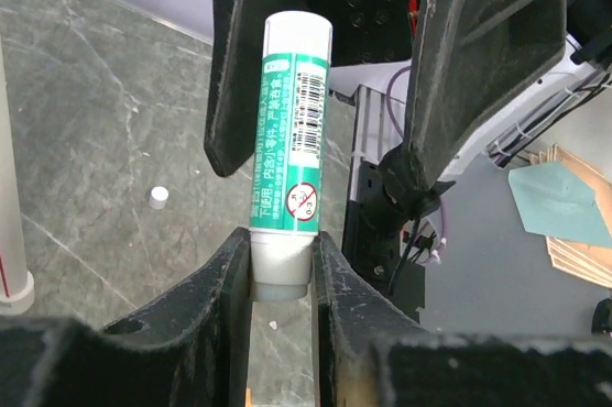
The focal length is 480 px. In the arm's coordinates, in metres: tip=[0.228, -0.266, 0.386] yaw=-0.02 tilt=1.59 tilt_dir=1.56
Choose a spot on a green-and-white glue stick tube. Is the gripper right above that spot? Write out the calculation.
Green-and-white glue stick tube: at (291, 124)
Going straight down, the gripper lands at: (285, 238)
Offset right in the picture ≈ -0.011 m
Offset up in the picture ≈ 0.012 m
Picture right, in the arm's axes = (cos(yaw), sin(yaw)) = (cos(-0.02), sin(-0.02)) = (1.000, -0.020)
Picture up, in the arm's axes = (-sin(yaw), cos(yaw)) = (0.020, 1.000)
Move = offset right × picture right + offset up × picture up = -0.011 × (1.000, -0.020) + 0.012 × (0.020, 1.000) = (-0.011, 0.012) m
New position = tip + move = (0.228, -0.266) + (-0.011, 0.012) = (0.217, -0.254) m
Length of the move = √((-0.011)² + 0.012²) = 0.016 m
Lined up (within 0.02 m)? 0.016 < 0.02, so yes
